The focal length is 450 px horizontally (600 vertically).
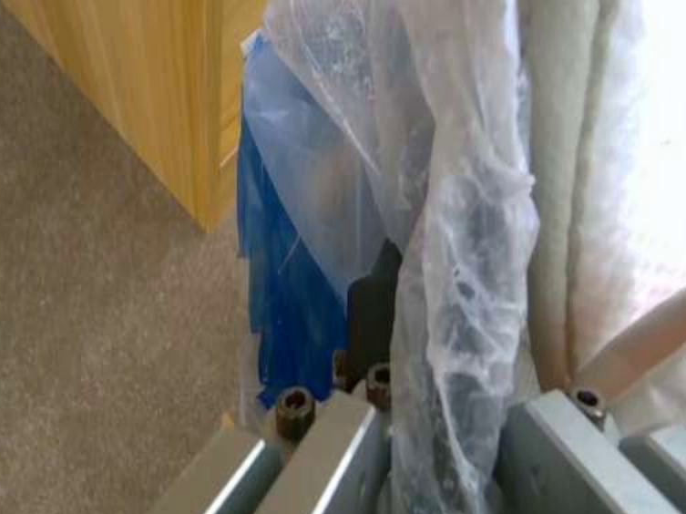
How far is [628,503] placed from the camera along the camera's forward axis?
68mm

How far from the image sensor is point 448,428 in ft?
0.294

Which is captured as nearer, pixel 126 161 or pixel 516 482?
pixel 516 482

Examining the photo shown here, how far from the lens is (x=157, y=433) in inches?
16.83

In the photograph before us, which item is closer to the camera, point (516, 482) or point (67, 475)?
point (516, 482)

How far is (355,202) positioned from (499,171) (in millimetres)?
68

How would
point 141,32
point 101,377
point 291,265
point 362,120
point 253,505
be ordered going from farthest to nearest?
1. point 101,377
2. point 141,32
3. point 291,265
4. point 362,120
5. point 253,505

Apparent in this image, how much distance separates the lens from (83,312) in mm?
443

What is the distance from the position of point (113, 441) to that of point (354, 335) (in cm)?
38.0

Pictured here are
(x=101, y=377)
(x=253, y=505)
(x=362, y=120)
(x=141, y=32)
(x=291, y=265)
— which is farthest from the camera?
(x=101, y=377)

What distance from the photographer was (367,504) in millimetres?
92

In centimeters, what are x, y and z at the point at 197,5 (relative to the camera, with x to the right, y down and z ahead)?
(-9.1, -11.8, 28.4)

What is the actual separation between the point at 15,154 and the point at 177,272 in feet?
0.605

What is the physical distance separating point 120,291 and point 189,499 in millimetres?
431

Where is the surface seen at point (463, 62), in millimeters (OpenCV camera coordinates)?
(25, -30, 91)

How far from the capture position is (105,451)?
16.21 inches

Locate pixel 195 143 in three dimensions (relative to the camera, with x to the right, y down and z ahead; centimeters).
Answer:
(-12.7, -7.3, 39.2)

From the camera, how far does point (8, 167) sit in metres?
0.465

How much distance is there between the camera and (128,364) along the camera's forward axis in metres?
0.438

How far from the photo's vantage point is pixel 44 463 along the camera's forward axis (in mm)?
397

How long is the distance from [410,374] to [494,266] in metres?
0.024

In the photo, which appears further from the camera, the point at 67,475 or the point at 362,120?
the point at 67,475

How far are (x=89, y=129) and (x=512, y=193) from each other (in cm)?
52.3
